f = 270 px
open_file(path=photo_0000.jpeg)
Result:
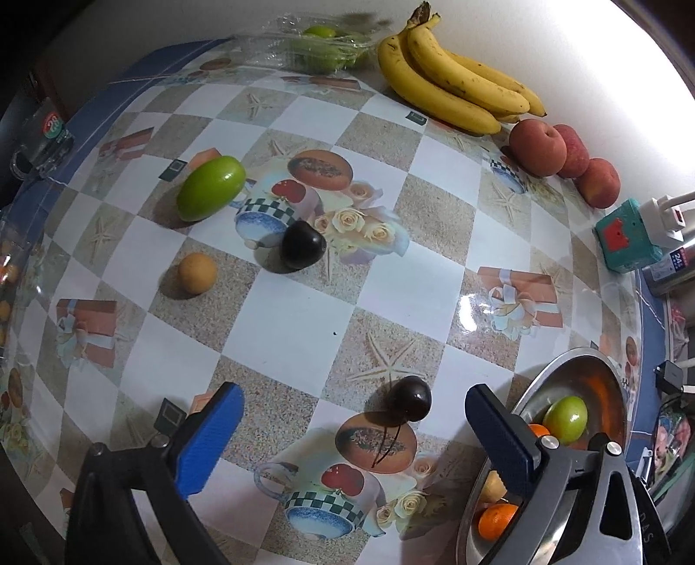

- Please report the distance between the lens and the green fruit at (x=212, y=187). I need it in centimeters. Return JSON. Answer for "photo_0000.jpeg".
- {"estimate_cm": 14.6}
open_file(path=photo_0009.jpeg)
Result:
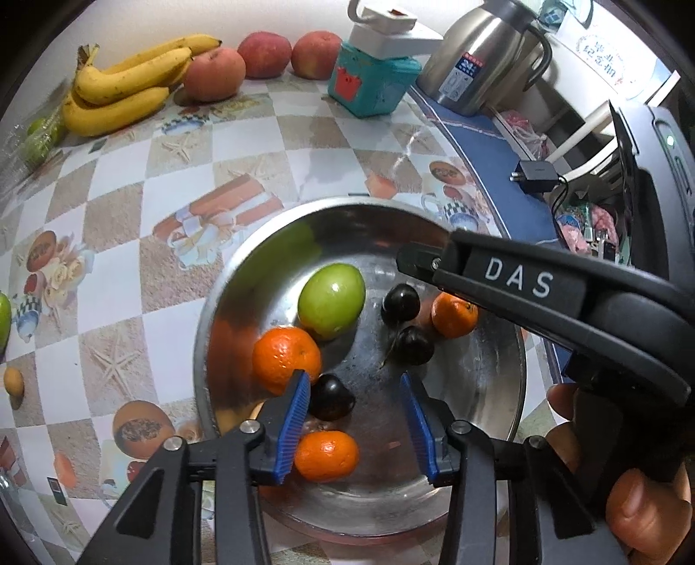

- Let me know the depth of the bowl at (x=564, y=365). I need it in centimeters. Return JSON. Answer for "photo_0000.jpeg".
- {"estimate_cm": 15.5}
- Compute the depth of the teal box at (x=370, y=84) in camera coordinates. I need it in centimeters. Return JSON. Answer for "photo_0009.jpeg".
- {"estimate_cm": 21.7}
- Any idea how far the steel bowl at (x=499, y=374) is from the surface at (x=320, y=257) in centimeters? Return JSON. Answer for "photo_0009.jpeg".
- {"estimate_cm": 17.6}
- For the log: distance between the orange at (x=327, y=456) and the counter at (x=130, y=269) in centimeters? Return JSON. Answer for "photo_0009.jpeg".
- {"estimate_cm": 18.6}
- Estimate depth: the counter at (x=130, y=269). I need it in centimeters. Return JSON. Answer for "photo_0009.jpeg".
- {"estimate_cm": 14.6}
